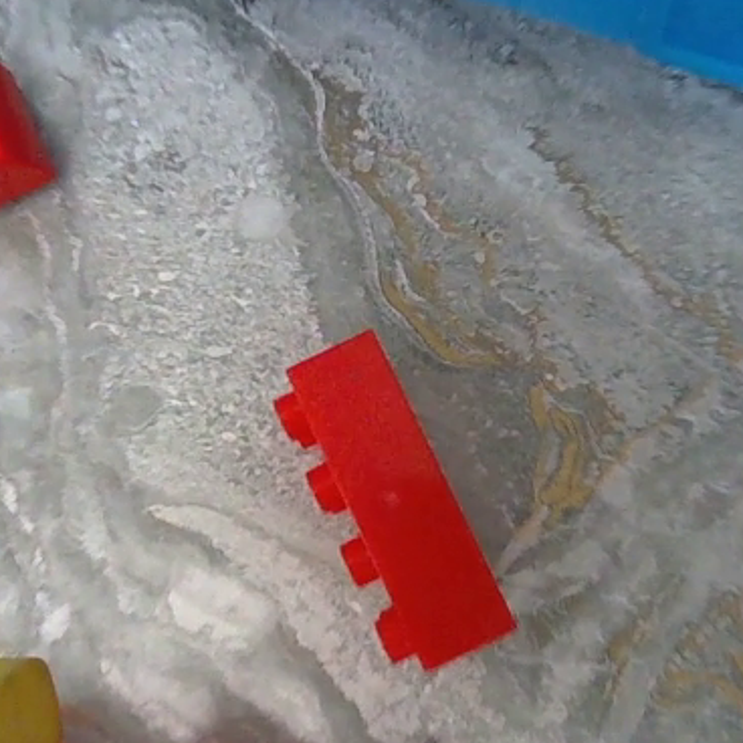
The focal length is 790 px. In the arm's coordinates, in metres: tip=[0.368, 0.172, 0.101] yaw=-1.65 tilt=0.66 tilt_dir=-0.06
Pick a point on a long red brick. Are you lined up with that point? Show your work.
Long red brick: at (392, 499)
Going straight down, the gripper lands at: (415, 648)
Offset right in the picture ≈ -0.004 m
Offset up in the picture ≈ 0.028 m
Picture right, in the arm's axes = (cos(yaw), sin(yaw)) = (cos(-1.65), sin(-1.65)) = (-0.079, -0.997)
Picture up, in the arm's axes = (-sin(yaw), cos(yaw)) = (0.997, -0.079)
Move = offset right × picture right + offset up × picture up = -0.004 × (-0.079, -0.997) + 0.028 × (0.997, -0.079) = (0.028, 0.002) m
Target = tip + move = (0.368, 0.172) + (0.028, 0.002) = (0.396, 0.174) m
Distance to move = √(0.028² + 0.002²) = 0.028 m
Lined up (within 0.02 m)? 0.028 ≥ 0.02, so no
